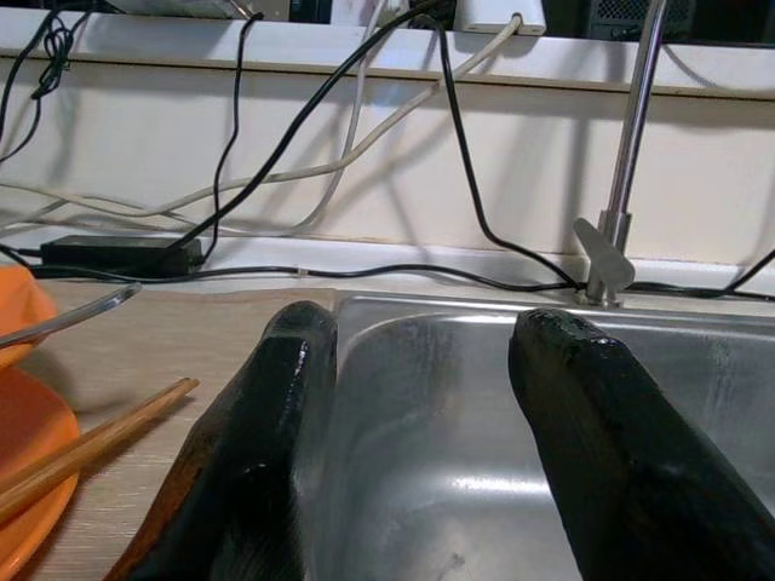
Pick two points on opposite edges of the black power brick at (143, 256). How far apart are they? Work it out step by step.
Physical span ≈ 14.2 cm
Edge pixels: (41, 253), (201, 258)
Span in the image = √((201 − 41)² + (258 − 253)²) = 160 px
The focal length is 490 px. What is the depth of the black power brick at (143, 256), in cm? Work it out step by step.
Distance from the camera = focal length × physical span / span in the image = 490 × 14.2 / 160 = 43.5 cm
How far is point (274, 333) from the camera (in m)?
0.08
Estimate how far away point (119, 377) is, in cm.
26.1
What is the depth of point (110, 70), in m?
0.48
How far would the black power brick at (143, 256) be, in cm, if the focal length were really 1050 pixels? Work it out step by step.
Distance from the camera = focal length × physical span / span in the image = 1050 × 14.2 / 160 = 93.2 cm
